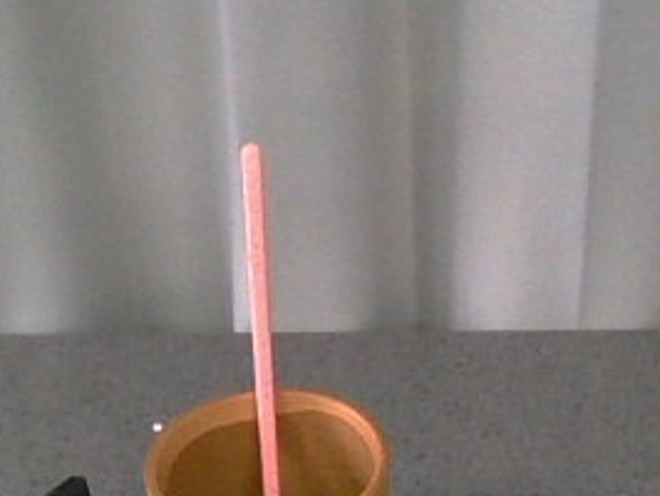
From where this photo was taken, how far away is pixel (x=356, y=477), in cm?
Depth: 36.3 cm.
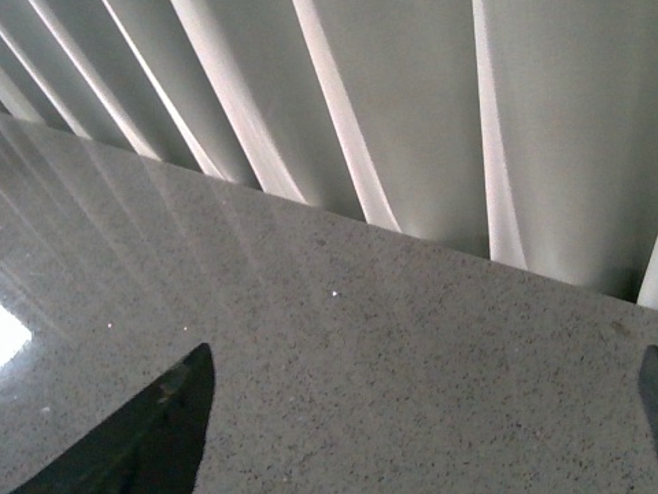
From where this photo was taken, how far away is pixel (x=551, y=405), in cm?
Depth: 35.8 cm.
